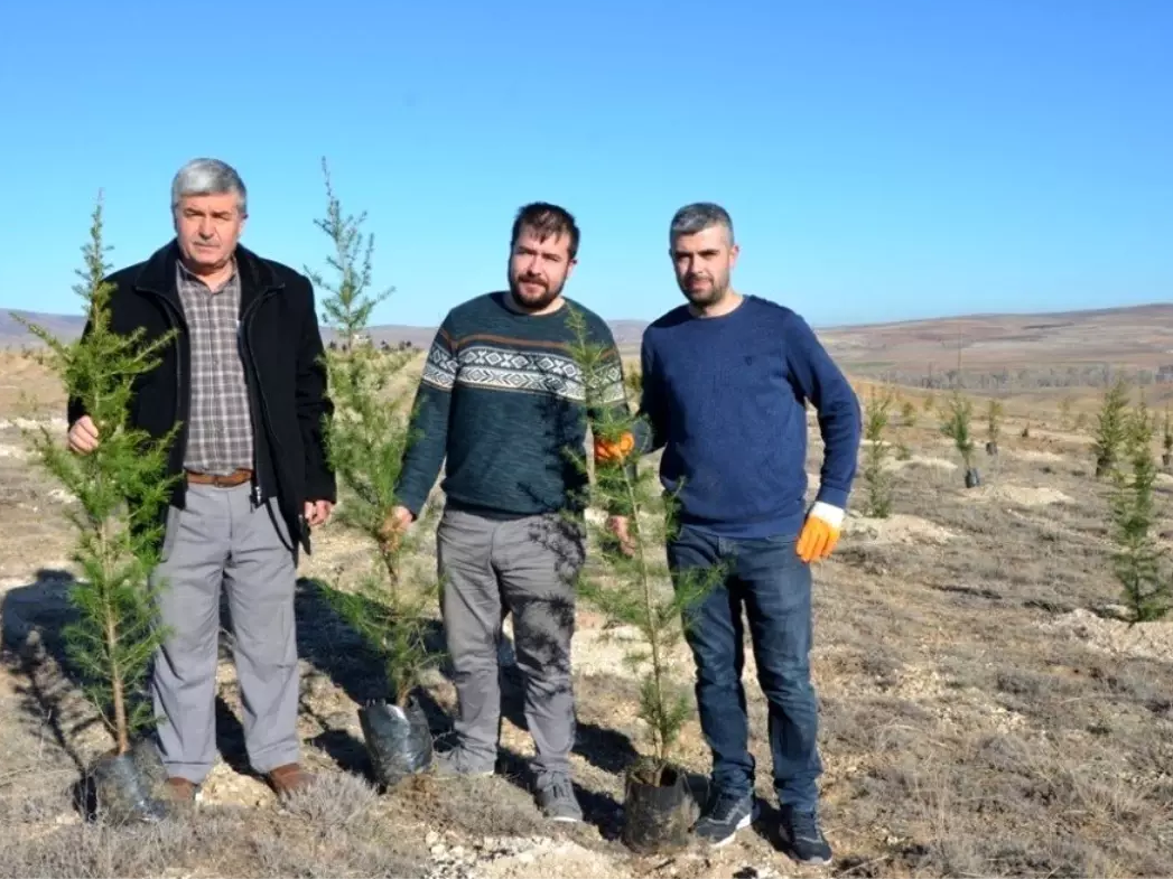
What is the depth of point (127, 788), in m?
3.67
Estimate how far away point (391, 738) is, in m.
4.14
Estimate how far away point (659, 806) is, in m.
3.81
